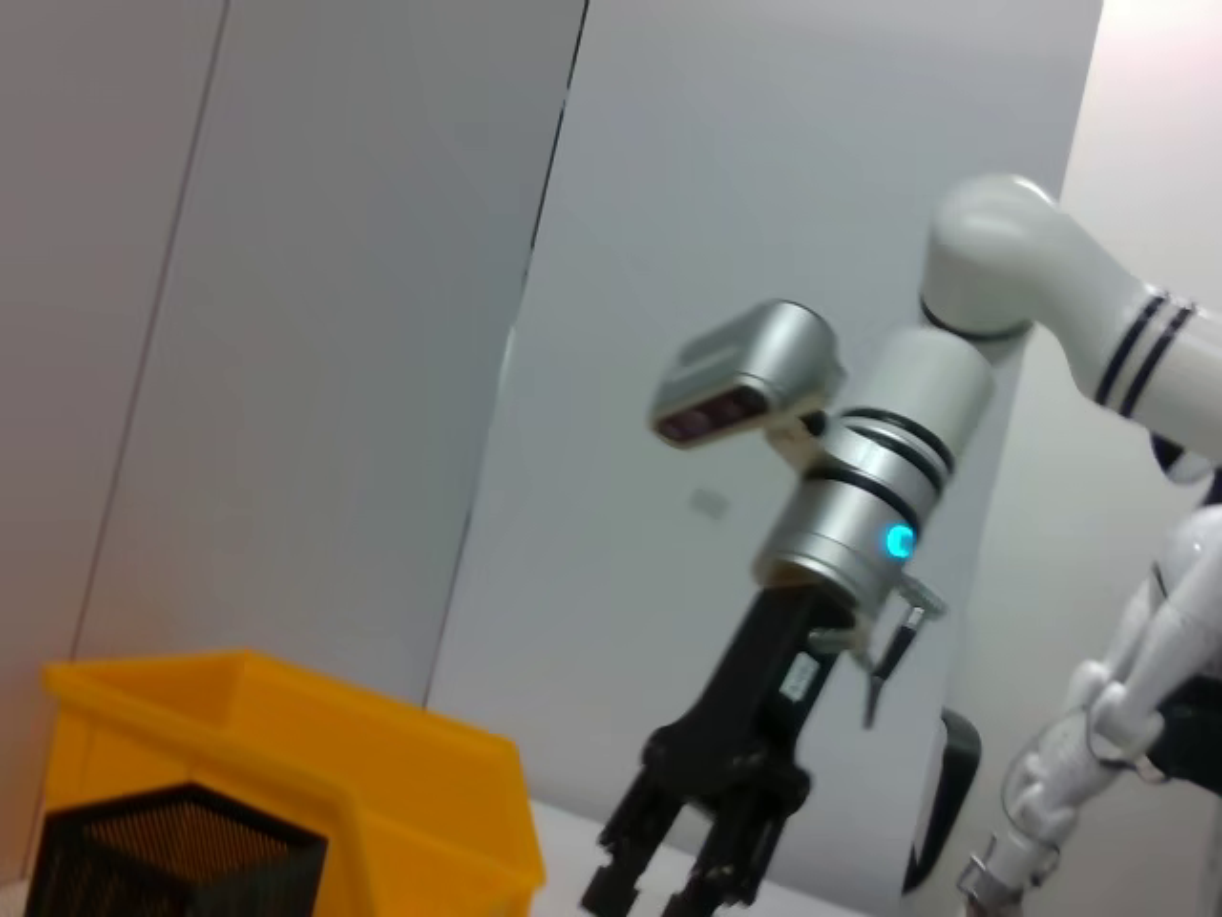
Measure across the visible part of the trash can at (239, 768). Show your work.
Real span: about 24.5 cm
Edges: (59, 708), (543, 869)
Span in pixels = sqrt((543 - 59)^2 + (869 - 708)^2) = 510 px
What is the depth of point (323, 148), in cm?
68.9
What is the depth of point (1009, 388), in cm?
87.8
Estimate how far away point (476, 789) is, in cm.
60.0
